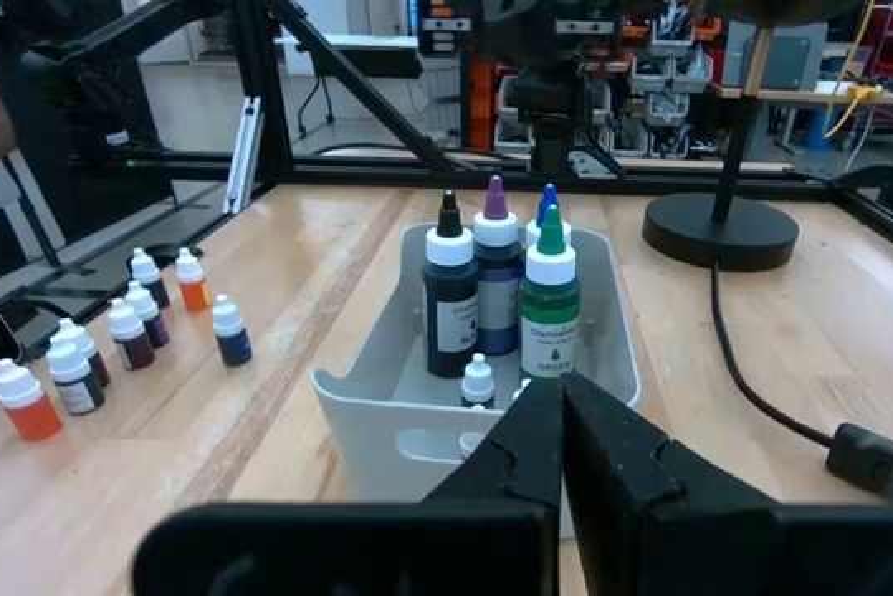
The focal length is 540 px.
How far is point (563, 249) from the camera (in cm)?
29.2
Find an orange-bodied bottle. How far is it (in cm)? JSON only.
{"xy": [191, 272], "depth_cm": 41.2}
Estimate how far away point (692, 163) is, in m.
0.762
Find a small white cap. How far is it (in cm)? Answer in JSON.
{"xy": [450, 250], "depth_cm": 30.8}
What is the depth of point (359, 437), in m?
0.220
